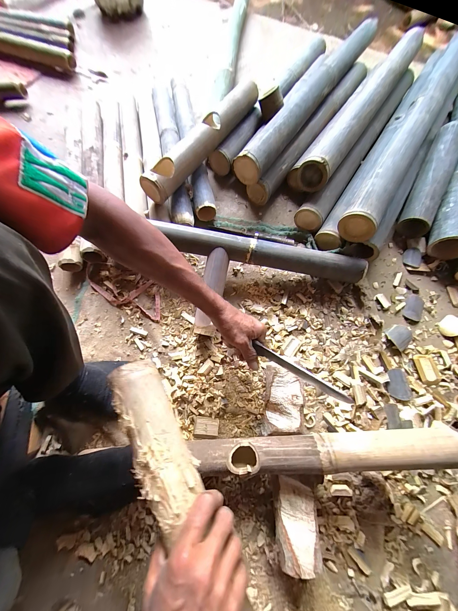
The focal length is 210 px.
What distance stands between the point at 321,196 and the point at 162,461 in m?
0.649

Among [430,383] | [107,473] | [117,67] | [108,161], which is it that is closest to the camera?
[107,473]

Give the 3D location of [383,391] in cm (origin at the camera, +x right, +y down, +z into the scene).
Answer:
(33.2, 18.4, 45.6)

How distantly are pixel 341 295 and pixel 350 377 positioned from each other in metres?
0.200

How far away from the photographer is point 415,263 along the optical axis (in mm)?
569

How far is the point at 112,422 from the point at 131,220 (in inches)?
15.82

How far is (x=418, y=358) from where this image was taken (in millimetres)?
495

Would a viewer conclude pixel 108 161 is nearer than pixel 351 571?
No

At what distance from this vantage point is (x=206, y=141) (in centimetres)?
56.6

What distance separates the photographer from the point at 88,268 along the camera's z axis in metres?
0.568

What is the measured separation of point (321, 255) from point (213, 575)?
0.536 metres

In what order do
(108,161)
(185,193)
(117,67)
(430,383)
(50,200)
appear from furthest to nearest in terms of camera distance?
(117,67) → (108,161) → (185,193) → (430,383) → (50,200)

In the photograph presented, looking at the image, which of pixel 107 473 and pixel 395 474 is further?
pixel 395 474

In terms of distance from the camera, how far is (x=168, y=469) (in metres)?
0.265

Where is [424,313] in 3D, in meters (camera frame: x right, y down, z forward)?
(0.489, 0.021, 0.532)

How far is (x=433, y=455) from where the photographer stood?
32.9 centimetres

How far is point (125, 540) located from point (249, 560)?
0.751 feet

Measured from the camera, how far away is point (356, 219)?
46.8cm

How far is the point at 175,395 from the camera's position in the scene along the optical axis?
1.490 feet

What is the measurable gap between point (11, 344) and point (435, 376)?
0.723 m

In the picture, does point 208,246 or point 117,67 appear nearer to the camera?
point 208,246

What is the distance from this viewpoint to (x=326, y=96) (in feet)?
2.252

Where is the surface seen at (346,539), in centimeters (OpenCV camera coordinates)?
(21.2, 42.3, 38.6)
